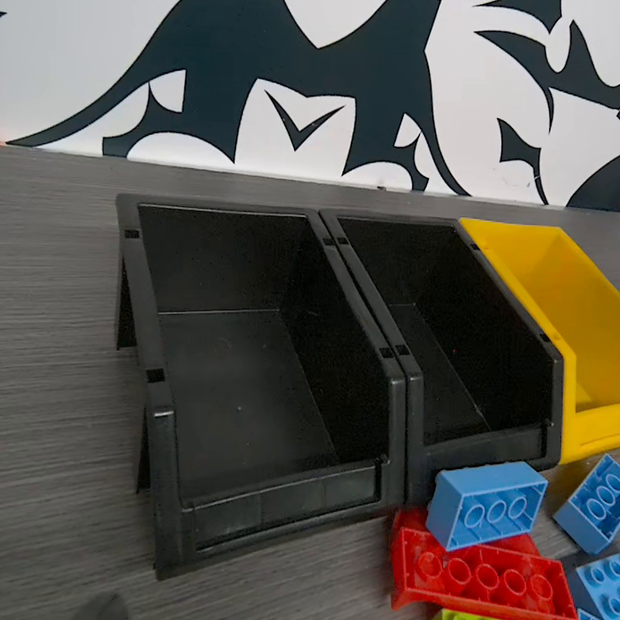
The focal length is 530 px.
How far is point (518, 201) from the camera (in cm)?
74.1
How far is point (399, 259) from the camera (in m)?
0.421
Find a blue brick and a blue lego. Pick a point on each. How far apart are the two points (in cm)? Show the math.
Blue brick: pixel (614, 584), depth: about 30.5 cm
Blue lego: pixel (483, 505), depth: about 28.3 cm
Difference across the image: about 9.4 cm
Depth difference = 30.5 - 28.3 = 2.2 cm
Total distance = sqrt(difference across the image^2 + depth difference^2) = sqrt(9.4^2 + 2.2^2) = 9.7 cm
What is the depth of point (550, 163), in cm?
72.1
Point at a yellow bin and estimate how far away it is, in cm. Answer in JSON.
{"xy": [609, 341], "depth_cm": 42.6}
